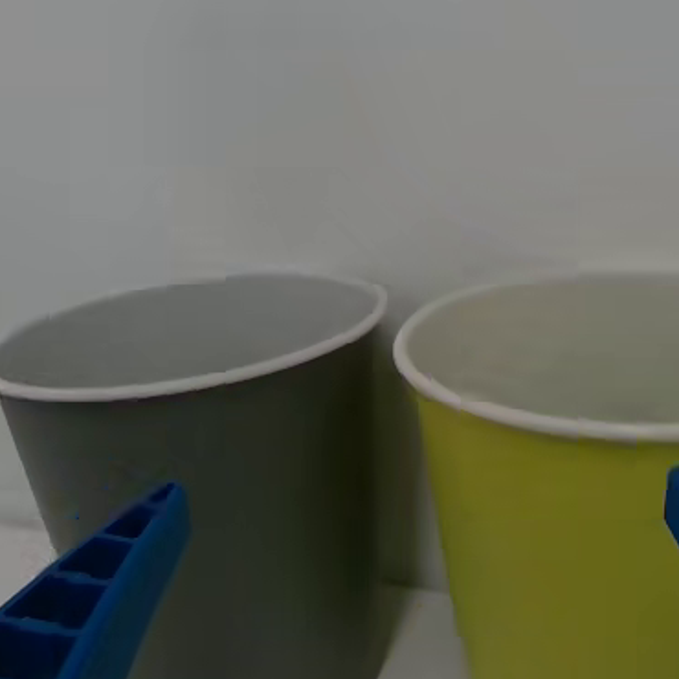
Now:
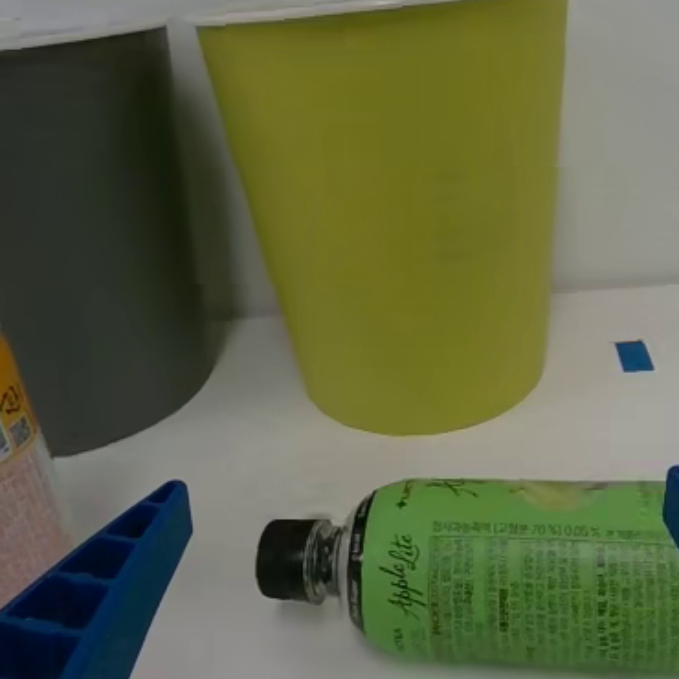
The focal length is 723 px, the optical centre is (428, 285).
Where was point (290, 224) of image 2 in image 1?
[487, 612]
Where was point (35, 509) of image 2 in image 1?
out of view
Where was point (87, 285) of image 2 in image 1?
[253, 611]
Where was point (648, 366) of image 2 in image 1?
out of view
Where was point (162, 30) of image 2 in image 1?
[370, 327]
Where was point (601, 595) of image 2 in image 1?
out of view
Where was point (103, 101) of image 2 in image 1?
[296, 424]
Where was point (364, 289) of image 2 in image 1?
out of view
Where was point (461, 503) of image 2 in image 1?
out of view
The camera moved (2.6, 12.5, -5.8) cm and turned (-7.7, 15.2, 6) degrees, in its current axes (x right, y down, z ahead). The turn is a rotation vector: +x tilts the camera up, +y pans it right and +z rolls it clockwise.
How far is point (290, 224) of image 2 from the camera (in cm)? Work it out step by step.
Same point in image 1: (487, 612)
Lens distortion: small
With the camera's turn undone = (487, 612) rotated by (7.7, -15.2, -6) degrees = (323, 505)
Disparity in y = 505 - 224 = 281 px
Pixels from centre = 505 - 285 = 220 px
Depth = (focal length × move down - pixels from centre × move ahead) / disparity = (723 × 12.5 - 220 × (-5.8)) / 281 = (9037.5 - (-1276)) / 281 = 10313.5 / 281 = 36.7 cm
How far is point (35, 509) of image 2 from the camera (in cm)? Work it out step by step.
Same point in image 1: out of view, so can't triangulate
Estimated depth ≈ 28.0 cm
